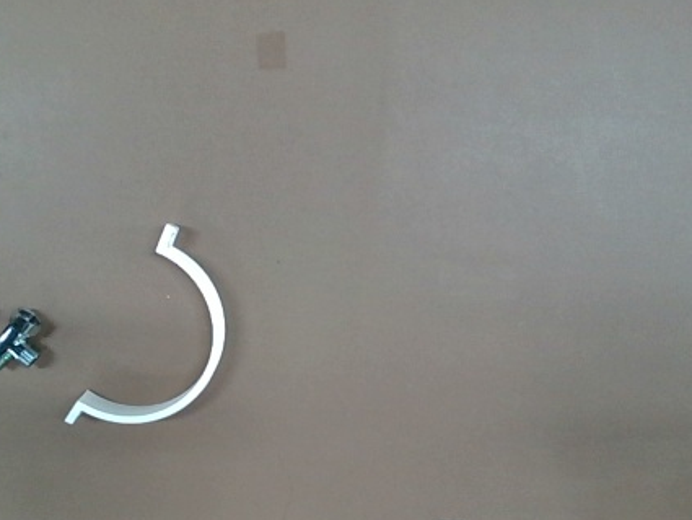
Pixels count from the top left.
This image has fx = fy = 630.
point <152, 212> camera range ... 20.9 inches
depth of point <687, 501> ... 23.0 inches
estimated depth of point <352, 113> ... 21.2 inches
